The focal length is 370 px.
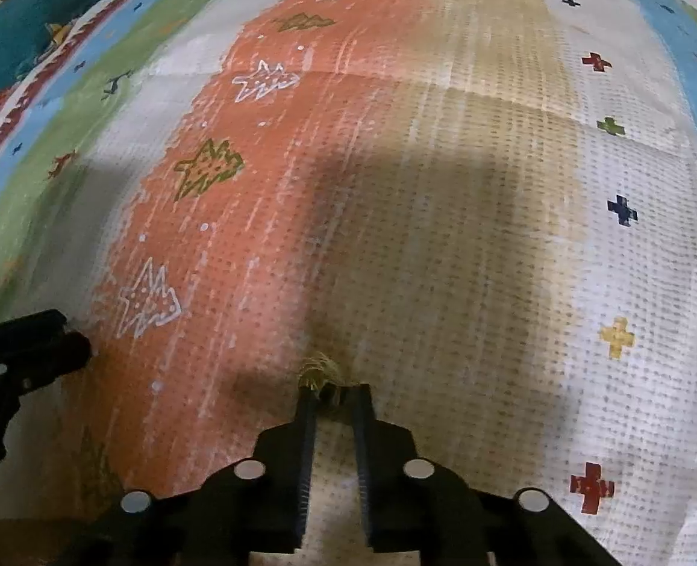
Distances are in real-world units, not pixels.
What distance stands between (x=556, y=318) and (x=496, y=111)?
10.5cm

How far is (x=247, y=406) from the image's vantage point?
0.409 feet

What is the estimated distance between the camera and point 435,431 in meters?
0.114

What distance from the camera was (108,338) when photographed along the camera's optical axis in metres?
0.142

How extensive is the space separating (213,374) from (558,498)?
135mm

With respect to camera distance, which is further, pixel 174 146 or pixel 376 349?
pixel 174 146

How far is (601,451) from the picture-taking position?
10.0cm

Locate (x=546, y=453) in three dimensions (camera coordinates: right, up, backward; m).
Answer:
(0.069, -0.057, -0.104)

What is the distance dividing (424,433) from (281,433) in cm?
5.1

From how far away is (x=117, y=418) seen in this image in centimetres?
12.8

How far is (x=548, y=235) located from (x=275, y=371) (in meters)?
0.118

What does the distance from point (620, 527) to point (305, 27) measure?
1.029ft

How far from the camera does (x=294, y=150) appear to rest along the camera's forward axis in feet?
0.535

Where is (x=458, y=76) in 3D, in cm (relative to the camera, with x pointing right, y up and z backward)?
(5.9, 11.1, -17.0)

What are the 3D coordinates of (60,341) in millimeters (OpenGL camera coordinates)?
(-125, -23, -124)

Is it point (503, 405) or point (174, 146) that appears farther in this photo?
point (174, 146)

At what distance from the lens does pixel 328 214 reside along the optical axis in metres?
0.148

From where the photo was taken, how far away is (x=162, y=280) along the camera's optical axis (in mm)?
148

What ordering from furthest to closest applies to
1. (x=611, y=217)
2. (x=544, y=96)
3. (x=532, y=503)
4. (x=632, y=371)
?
1. (x=544, y=96)
2. (x=611, y=217)
3. (x=632, y=371)
4. (x=532, y=503)

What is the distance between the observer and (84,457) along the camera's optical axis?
123 mm

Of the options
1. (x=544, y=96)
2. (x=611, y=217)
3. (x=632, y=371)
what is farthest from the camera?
(x=544, y=96)

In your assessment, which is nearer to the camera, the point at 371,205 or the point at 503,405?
the point at 503,405

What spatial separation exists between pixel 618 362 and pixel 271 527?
0.130m
